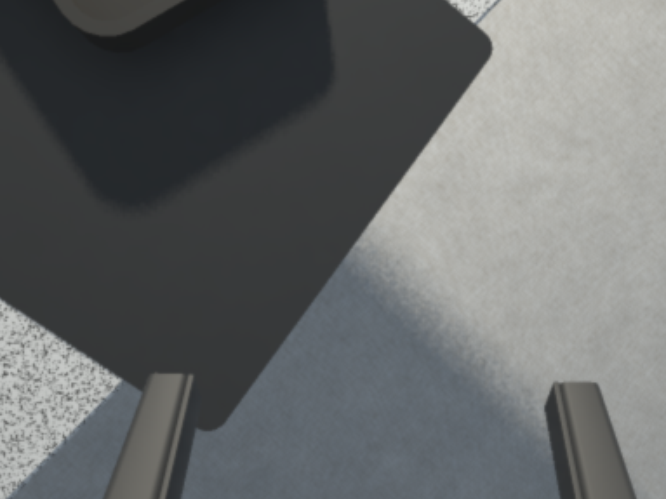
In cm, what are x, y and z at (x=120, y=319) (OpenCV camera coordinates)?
(-10.5, 3.4, 34.8)

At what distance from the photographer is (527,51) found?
1147mm

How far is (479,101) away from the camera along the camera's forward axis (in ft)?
3.746

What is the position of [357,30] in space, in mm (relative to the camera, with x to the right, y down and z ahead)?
(13, -116, 354)

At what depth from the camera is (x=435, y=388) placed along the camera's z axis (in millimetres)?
1163

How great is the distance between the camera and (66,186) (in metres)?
0.341

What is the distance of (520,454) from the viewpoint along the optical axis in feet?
3.906

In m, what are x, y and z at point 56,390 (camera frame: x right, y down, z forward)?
(-0.135, 0.069, 0.347)

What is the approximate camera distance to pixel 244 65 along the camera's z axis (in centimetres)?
34.8

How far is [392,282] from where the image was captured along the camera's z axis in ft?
3.745

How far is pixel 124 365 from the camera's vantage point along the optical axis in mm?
350

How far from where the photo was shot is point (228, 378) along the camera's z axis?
357 millimetres
